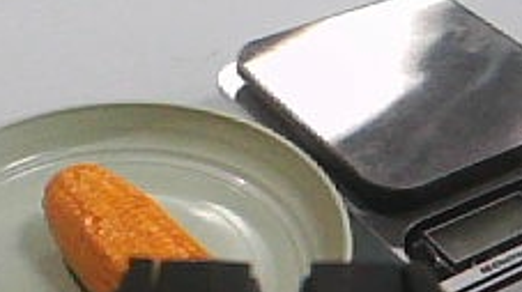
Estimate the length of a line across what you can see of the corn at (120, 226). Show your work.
True size ~ 4.2 cm
Endpoints: (75, 273), (151, 196)
Apparent size = sqrt((151 - 75)**2 + (273 - 196)**2) = 108 px
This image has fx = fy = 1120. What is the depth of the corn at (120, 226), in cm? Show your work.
Depth = focal length * true size / apparent size = 1120 * 4.2 / 108 = 43.6 cm
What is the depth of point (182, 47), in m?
0.643
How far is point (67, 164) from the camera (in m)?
0.529
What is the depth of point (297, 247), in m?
0.482
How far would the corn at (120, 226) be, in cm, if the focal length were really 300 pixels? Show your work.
Depth = focal length * true size / apparent size = 300 * 4.2 / 108 = 11.7 cm
